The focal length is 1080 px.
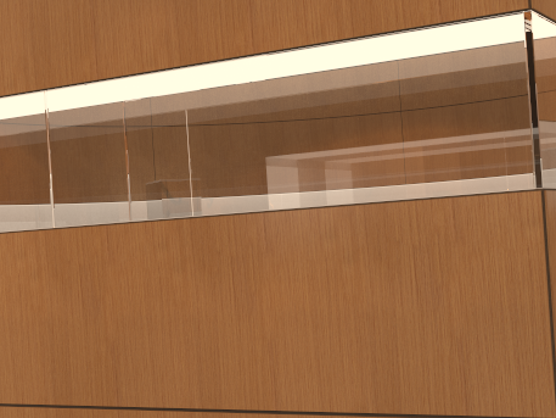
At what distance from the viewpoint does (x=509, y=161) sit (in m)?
2.47

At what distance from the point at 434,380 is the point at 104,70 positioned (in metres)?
1.26

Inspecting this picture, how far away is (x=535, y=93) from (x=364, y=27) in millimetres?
455

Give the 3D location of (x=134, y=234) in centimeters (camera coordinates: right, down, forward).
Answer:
(-40, 7, 297)

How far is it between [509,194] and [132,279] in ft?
3.57

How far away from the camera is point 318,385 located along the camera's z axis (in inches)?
106

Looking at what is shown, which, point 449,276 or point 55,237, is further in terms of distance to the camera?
point 55,237

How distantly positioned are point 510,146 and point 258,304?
30.1 inches

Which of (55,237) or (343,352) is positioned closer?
(343,352)

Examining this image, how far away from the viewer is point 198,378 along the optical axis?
287cm

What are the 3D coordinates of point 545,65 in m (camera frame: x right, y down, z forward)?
(0.62, -0.33, 2.52)

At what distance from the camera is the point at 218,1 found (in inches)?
112

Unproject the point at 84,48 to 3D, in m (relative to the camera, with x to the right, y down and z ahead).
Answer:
(-0.55, -0.45, 3.05)

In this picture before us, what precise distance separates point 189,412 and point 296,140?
0.79 metres

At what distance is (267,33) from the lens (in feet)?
9.07

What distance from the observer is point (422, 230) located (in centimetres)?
256

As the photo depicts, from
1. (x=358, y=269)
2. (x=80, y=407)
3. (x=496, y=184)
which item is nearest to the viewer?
(x=496, y=184)

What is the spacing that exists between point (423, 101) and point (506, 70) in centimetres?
21

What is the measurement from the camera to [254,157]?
279cm

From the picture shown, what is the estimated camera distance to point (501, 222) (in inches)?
97.2

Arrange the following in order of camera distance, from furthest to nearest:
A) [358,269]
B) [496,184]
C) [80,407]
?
1. [80,407]
2. [358,269]
3. [496,184]

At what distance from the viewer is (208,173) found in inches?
113

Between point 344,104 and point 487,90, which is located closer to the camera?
point 487,90
